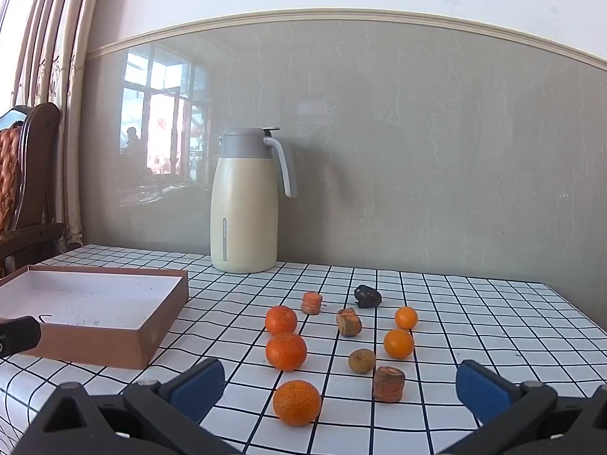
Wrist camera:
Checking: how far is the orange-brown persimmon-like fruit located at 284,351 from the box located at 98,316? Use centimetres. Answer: 29.7 cm
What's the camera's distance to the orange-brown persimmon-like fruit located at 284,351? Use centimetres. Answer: 35.0 cm
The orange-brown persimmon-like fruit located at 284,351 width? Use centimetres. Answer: 4.2 cm
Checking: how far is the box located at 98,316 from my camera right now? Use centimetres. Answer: 41.9 cm
